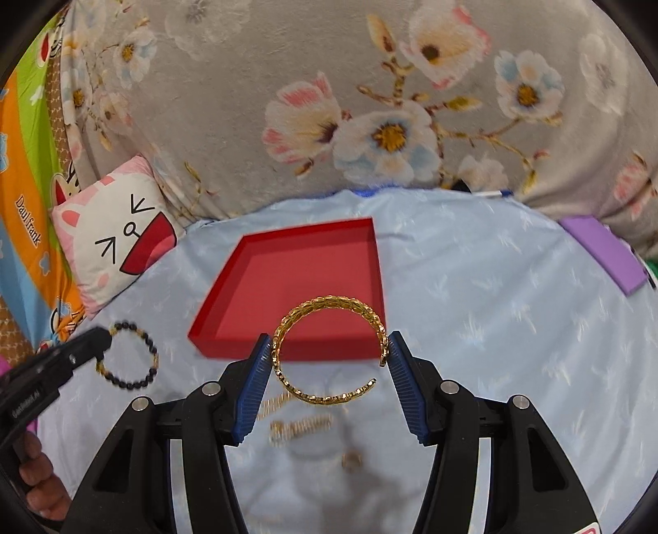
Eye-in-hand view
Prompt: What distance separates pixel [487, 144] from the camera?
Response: 395 millimeters.

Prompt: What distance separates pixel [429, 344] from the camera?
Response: 269 millimeters.

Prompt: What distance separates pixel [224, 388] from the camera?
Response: 74 millimeters.

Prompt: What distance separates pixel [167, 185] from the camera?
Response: 597 millimeters.

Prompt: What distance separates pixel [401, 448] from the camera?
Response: 187 millimeters.

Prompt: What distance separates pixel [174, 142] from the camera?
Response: 476 millimeters.

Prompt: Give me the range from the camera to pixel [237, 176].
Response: 551 millimeters.

